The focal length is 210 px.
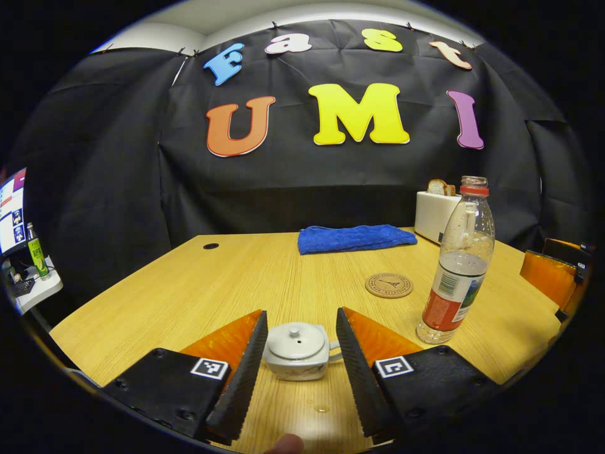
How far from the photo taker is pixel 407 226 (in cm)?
66.4

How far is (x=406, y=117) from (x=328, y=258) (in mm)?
628

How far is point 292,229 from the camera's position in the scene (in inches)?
28.36

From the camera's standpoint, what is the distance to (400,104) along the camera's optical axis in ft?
1.79

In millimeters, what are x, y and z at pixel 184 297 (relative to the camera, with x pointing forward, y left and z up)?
(291, 208, -140)

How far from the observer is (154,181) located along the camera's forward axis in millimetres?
685

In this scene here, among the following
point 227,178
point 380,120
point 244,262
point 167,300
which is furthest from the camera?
point 227,178

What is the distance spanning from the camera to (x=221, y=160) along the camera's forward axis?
0.70 metres

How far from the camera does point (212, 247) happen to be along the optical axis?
0.58 m

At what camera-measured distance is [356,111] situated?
1.931 ft

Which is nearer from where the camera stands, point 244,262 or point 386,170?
point 244,262

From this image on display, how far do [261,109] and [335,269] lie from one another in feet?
2.31

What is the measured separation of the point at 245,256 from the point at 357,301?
0.32m

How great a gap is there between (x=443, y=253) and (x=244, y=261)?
42.5 cm

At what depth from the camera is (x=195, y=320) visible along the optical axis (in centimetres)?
23.5

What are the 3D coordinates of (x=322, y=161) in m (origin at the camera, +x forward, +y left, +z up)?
(0.649, -0.067, 0.252)

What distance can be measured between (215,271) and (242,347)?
0.37m

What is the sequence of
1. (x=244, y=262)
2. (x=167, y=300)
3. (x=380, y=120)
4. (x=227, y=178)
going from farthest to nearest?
(x=227, y=178)
(x=380, y=120)
(x=244, y=262)
(x=167, y=300)

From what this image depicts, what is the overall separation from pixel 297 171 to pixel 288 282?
0.45 metres

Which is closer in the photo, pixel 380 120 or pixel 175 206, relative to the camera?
pixel 380 120

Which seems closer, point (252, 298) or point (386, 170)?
point (252, 298)

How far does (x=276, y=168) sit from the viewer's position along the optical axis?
0.68 metres

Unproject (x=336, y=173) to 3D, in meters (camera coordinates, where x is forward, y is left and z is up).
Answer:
(0.649, -0.115, 0.204)
